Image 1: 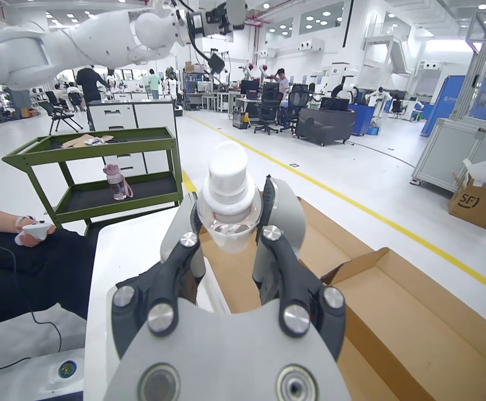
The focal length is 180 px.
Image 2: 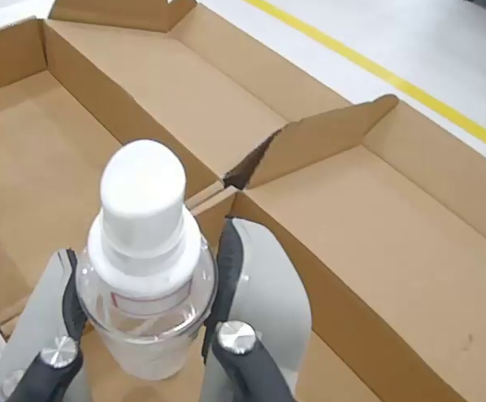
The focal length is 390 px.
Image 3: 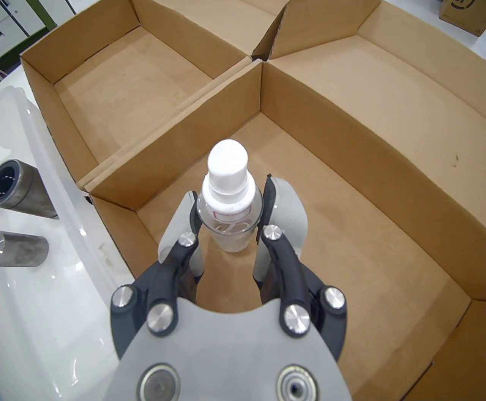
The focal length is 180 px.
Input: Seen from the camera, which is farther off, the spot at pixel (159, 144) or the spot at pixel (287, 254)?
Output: The spot at pixel (159, 144).
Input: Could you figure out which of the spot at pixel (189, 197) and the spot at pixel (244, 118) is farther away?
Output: The spot at pixel (244, 118).
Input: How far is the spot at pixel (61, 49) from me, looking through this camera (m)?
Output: About 0.28 metres.
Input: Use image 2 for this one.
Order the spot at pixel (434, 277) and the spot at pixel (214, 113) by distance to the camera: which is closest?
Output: The spot at pixel (434, 277).
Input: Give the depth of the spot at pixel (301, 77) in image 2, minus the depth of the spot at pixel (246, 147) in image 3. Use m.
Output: 0.30 metres.
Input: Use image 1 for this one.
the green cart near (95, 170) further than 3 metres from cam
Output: No.
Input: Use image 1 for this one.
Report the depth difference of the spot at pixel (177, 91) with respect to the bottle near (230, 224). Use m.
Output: About 5.26 metres.
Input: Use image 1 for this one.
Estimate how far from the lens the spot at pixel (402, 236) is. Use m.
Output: About 1.35 metres.
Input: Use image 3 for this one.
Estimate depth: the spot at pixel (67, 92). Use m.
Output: About 0.29 metres.
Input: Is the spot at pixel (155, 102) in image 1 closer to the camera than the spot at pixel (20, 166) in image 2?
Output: No.
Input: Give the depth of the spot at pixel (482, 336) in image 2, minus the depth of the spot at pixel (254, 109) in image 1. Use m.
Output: -3.90 metres.
